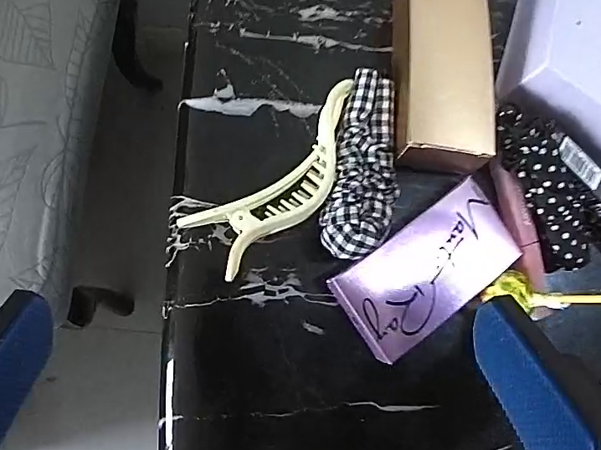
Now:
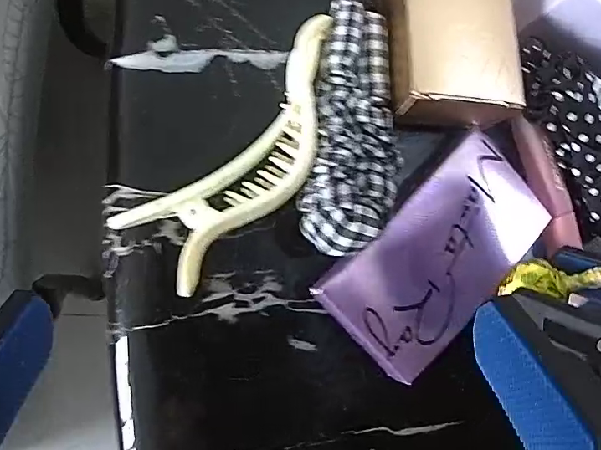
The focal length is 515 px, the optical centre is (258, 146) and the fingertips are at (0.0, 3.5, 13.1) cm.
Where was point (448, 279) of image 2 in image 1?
[431, 286]
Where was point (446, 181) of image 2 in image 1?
[438, 214]
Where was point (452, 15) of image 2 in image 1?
[445, 84]
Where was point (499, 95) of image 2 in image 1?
[476, 147]
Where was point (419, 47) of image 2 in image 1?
[417, 107]
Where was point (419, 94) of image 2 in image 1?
[413, 143]
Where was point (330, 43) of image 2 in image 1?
[351, 102]
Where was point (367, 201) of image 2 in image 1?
[369, 220]
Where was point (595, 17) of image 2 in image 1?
[561, 89]
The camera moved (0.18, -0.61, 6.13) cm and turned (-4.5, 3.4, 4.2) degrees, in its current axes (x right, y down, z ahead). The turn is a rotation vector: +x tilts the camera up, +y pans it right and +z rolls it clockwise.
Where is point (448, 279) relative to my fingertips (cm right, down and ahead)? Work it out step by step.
In image 1: (431, 286)
Lens distortion: noticeable, but triangulation still works here
Without the rotation = (431, 286) rotated by (4.5, -3.4, -4.2) degrees = (403, 230)
Parallax in y = 230 − 279 = -49 px
Pixels from centre = 230 − 146 = 84 px
Depth = (focal length × move down − pixels from centre × move ahead) ÷ parallax = (515 × (-0.61) − 84 × 6.13) ÷ (-49) = (-314.15 − 514.92) ÷ (-49) = -829.07 ÷ (-49) = 16.9 cm
Right of the camera ≈ 6.7 cm
Down from the camera ≈ 4.7 cm
Offset = (right, down, depth) − fingertips = (6.7, 4.7, 16.9) − (0.0, 3.5, 13.1) = (6.7, 1.2, 3.8) cm
Would closing now pinch that exact spot? no
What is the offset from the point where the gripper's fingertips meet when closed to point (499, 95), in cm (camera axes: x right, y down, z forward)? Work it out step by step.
In image 1: (476, 147)
Lens distortion: noticeable, but triangulation still works here
Without the rotation = (476, 147) rotated by (4.5, -3.4, -4.2) degrees = (440, 92)
Parallax in x = 440 − 499 = -59 px
Pixels from centre = 440 − 258 = 182 px
Depth = (focal length × move right − pixels from centre × move ahead) ÷ parallax = (515 × 0.18 − 182 × 6.13) ÷ (-59) = (92.7 − 1115.66) ÷ (-59) = -1022.96 ÷ (-59) = 17.3 cm
Right of the camera ≈ 8.8 cm
Down from the camera ≈ -1.9 cm
Offset = (right, down, depth) − fingertips = (8.8, -1.9, 17.3) − (0.0, 3.5, 13.1) = (8.8, -5.4, 4.2) cm
Would closing now pinch that exact spot? no
